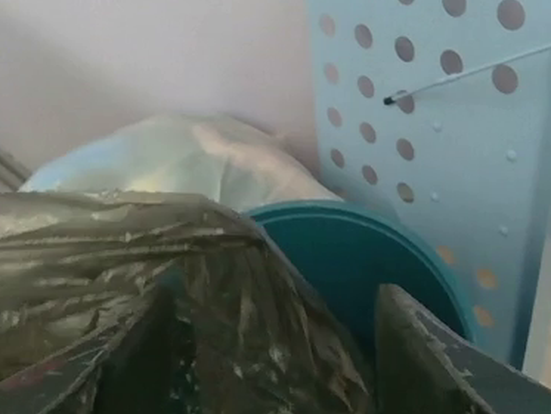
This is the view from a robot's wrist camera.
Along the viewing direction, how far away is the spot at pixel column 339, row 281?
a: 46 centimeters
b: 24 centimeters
a
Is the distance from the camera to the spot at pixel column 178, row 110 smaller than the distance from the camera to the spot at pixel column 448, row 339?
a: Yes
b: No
b
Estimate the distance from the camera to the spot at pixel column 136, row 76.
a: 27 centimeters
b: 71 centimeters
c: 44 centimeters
b
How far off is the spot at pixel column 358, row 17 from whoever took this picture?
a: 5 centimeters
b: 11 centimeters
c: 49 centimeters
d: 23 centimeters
c
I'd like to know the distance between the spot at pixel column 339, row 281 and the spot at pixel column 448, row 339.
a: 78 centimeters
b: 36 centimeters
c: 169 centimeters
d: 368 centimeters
b
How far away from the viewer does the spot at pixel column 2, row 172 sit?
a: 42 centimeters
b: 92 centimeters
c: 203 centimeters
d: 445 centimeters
b
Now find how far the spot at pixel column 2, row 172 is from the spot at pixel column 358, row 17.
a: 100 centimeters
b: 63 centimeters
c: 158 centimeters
b
